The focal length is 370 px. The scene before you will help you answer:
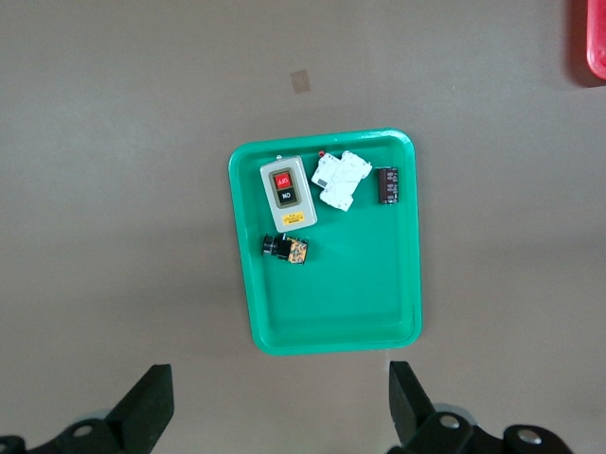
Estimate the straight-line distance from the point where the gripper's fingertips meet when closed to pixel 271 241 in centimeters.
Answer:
38.5

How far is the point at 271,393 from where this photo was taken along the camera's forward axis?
24.83 inches

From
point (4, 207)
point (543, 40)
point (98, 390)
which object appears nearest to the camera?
point (543, 40)

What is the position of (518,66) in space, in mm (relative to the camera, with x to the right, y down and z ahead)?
(292, -226, 500)

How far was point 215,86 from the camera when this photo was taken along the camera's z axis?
0.529 m

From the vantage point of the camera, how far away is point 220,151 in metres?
0.548

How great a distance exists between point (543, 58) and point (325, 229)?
381mm

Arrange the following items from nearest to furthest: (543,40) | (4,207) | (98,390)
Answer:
(543,40)
(4,207)
(98,390)

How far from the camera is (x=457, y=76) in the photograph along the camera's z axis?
0.507 meters

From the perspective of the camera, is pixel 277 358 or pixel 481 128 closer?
pixel 481 128

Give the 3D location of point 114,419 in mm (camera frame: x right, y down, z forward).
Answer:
(-60, 59, 114)

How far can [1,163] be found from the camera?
1.872 ft

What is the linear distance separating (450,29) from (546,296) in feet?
1.387

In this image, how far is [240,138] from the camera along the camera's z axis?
1.779ft

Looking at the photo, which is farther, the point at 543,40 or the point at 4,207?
the point at 4,207

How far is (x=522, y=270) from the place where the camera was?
560 mm

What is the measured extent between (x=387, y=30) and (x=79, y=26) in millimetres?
438

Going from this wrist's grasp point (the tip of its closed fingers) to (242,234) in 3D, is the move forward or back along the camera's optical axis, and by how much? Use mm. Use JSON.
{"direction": "forward", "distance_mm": 383}

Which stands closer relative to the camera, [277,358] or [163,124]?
[163,124]

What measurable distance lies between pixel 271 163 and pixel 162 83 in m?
0.207

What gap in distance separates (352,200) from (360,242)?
79 mm

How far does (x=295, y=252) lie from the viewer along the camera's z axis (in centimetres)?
54.6

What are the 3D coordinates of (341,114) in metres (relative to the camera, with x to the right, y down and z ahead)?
(0.051, -0.167, 0.527)

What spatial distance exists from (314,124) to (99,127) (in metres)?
0.325

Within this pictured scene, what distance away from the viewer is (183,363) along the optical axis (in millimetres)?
628

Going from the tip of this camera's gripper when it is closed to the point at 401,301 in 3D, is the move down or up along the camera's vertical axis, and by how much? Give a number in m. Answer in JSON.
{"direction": "down", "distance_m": 0.048}

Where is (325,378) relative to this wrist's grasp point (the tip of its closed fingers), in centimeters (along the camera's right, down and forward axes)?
(4.3, 18.8, 45.4)
